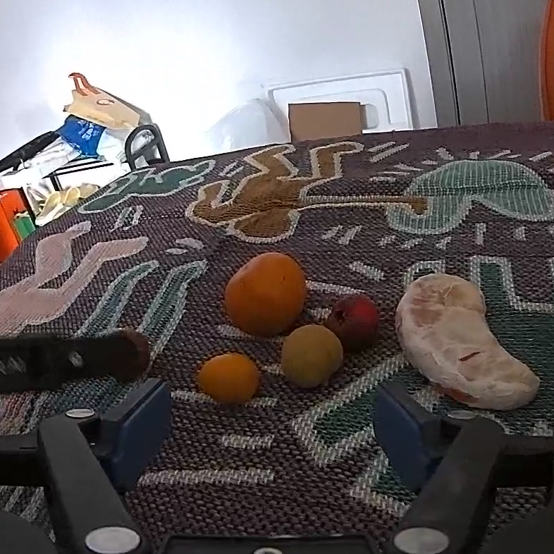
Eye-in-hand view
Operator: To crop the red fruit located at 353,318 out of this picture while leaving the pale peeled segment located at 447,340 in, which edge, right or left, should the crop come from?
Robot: Left.
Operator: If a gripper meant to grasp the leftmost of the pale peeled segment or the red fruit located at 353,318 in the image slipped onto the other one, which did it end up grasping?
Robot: The pale peeled segment.
